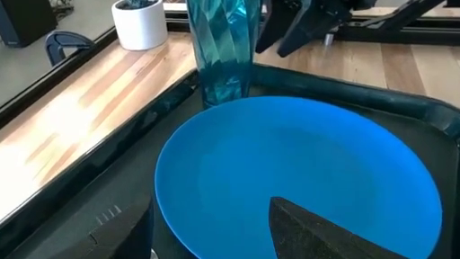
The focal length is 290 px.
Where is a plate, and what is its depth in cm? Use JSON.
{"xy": [293, 148], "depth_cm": 31.9}
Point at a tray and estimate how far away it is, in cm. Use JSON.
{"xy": [108, 179], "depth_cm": 31.7}
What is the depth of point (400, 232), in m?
0.223
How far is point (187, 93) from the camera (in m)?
0.426
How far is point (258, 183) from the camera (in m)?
0.289
